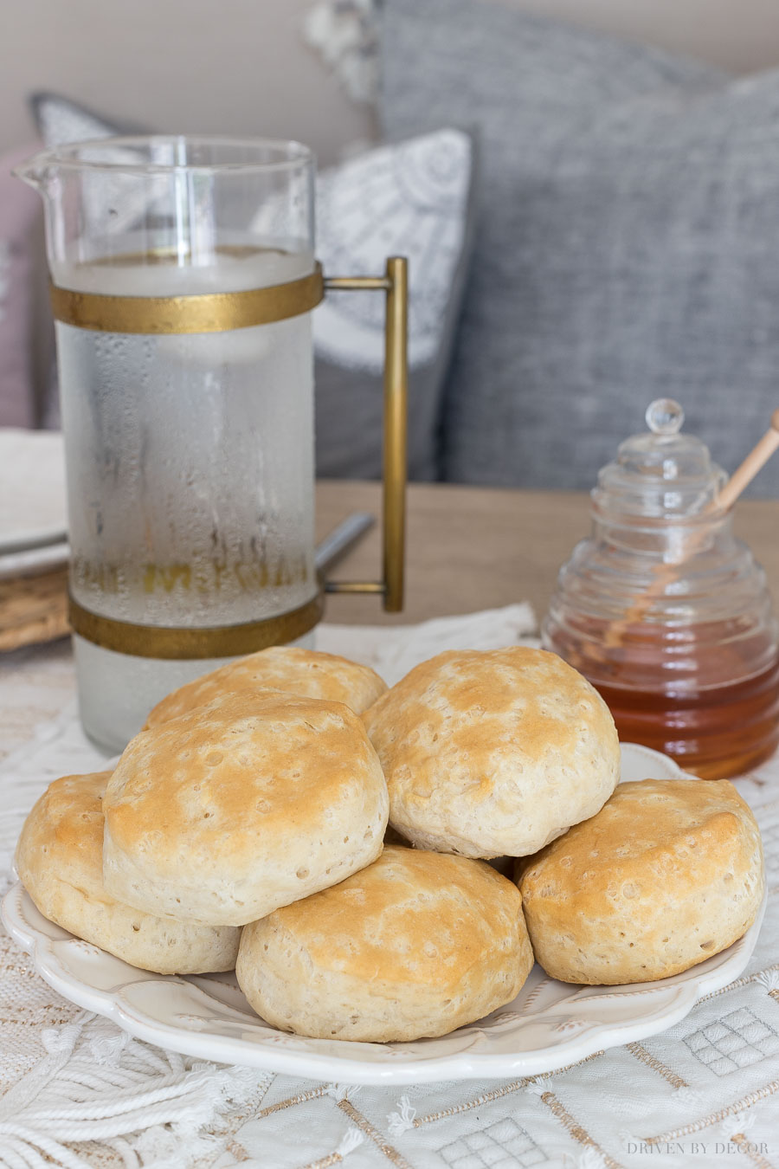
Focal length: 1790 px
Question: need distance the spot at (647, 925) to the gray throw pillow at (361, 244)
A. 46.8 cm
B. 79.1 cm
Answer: B.

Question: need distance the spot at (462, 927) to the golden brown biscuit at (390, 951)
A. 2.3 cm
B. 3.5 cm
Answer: A.

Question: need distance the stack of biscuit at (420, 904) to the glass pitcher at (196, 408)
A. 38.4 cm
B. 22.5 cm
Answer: B.

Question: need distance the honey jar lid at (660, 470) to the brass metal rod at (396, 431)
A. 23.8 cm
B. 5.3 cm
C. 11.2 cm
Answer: C.

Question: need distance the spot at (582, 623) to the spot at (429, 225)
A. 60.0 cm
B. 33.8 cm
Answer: A.

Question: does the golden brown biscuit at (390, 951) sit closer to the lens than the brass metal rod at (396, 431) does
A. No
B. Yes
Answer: B.

